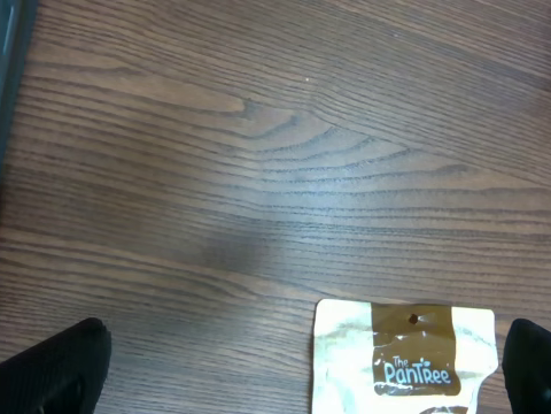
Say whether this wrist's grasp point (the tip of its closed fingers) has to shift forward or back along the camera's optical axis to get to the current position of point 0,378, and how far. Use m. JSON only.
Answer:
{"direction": "back", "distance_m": 0.027}

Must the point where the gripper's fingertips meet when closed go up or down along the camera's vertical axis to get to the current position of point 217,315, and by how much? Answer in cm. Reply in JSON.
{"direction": "down", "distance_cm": 4.4}

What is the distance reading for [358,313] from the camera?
28.1cm

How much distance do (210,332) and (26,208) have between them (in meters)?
0.147

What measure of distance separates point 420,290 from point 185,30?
263 mm

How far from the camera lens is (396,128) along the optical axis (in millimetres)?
287

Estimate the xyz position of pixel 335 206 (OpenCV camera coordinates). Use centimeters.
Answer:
(4.6, 0.0, 28.1)

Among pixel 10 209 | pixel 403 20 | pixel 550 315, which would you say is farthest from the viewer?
pixel 550 315

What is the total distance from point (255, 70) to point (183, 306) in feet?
0.577

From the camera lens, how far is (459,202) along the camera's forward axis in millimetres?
296

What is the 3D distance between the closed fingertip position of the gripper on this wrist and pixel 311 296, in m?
0.189

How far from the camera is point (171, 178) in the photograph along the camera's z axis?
0.264m

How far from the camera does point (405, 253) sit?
290 millimetres

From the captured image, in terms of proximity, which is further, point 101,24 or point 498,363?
point 101,24

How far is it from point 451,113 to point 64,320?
0.323m

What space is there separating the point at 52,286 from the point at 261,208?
0.148 m

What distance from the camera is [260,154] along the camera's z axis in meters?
0.273

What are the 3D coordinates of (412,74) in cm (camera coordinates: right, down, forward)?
(10.9, -10.5, 28.9)

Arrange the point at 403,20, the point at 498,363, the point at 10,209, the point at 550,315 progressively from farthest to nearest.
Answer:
1. the point at 550,315
2. the point at 403,20
3. the point at 10,209
4. the point at 498,363

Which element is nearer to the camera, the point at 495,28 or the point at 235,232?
the point at 235,232

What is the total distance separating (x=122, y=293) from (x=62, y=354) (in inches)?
7.54

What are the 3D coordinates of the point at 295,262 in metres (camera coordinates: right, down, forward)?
(0.015, 0.041, 0.277)

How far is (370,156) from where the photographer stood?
0.285m

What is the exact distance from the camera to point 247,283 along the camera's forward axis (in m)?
0.273

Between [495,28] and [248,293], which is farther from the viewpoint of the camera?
[495,28]

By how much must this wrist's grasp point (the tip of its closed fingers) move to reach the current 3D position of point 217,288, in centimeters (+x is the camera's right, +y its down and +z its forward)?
(-4.7, 2.4, 17.5)

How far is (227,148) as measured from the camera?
27.0cm
